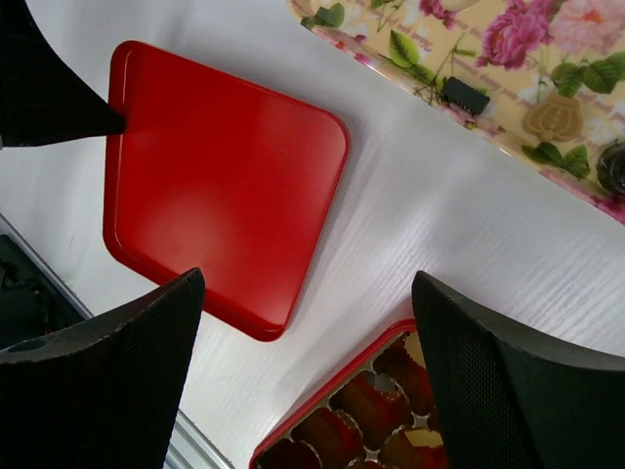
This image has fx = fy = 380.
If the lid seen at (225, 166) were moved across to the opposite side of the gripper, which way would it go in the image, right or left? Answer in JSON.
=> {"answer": "right"}
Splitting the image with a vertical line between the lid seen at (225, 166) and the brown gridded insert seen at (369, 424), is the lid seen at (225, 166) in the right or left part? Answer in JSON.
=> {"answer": "left"}
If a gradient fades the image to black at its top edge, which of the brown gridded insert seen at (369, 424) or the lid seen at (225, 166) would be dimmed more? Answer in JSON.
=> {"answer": "the lid"}
